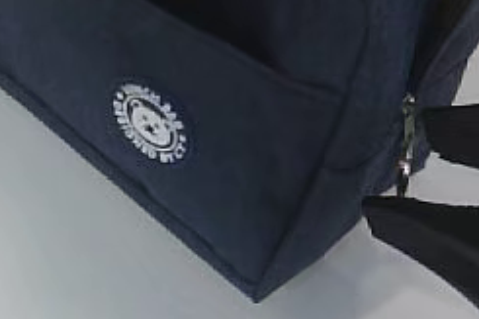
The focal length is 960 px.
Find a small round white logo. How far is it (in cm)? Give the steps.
Location: (147, 120)
Opposite edges: (117, 90), (185, 157)
Size in pixels = sqrt((185 - 117)^2 + (157 - 90)^2) = 95 px
Actual size ≈ 3.6 cm
Distance from the camera = focal length * actual size / size in pixels = 960 * 3.6 / 95 = 36.4 cm
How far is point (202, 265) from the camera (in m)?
0.42
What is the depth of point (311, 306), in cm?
41.3
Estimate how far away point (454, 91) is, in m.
0.39
